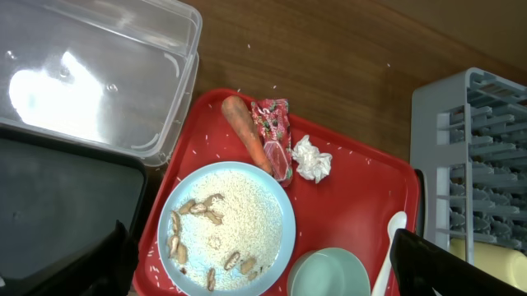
Q1. By how much, and which way, is the red snack wrapper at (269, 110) off to the side of the gripper? In cm, please.
A1. right by 0.8

Q2. Which way in the onboard image, up or down, gets the tool pointing at the pale blue bowl at (264, 280)?
A2. down

Q3. How much does the wrist need to advance for the fingertips to be even with the pale blue bowl at (264, 280)? In cm, please.
A3. 17.8

